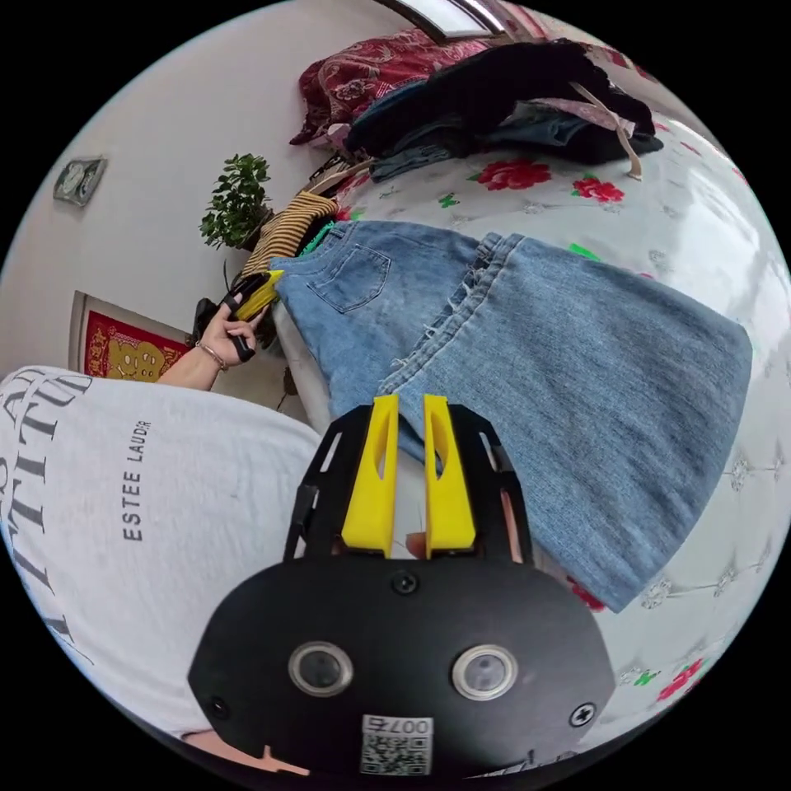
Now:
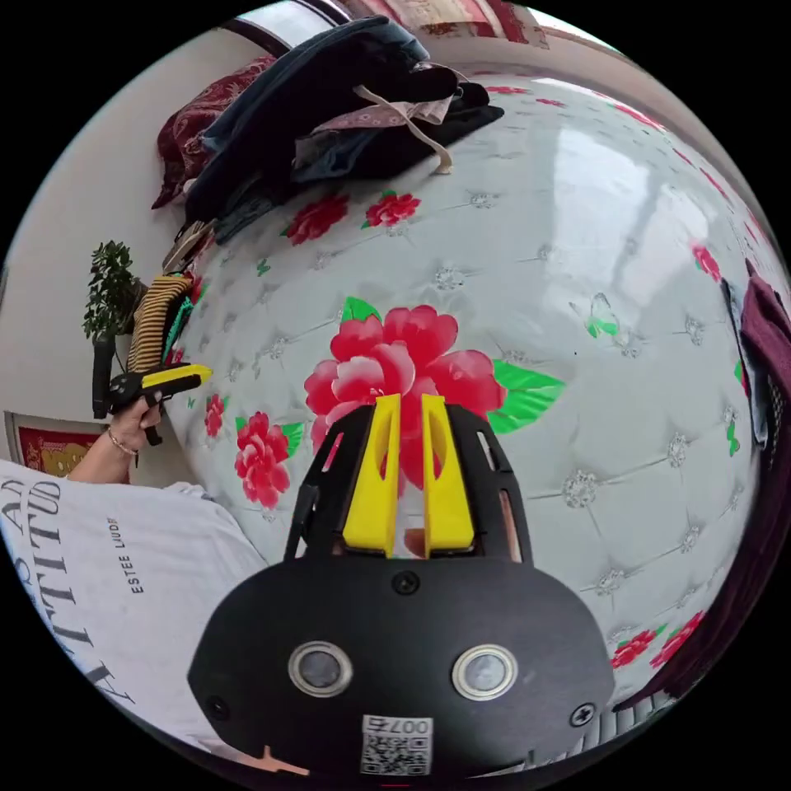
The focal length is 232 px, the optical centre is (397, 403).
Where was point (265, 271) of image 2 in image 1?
[453, 204]
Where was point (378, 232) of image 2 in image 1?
[590, 203]
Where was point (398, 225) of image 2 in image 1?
[609, 204]
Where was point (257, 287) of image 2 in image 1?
[443, 215]
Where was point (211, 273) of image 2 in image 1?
[365, 204]
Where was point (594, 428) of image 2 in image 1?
out of view
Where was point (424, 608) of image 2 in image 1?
on the gripper
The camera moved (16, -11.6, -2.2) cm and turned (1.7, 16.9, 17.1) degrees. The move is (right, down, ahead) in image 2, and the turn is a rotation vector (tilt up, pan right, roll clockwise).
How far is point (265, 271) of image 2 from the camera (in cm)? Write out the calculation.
In image 1: (453, 204)
Lens distortion: too large to triangulate
Depth ≈ 39.9 cm
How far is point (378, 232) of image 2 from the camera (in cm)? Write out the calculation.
In image 1: (590, 203)
Lens distortion: too large to triangulate
Depth ≈ 30.1 cm
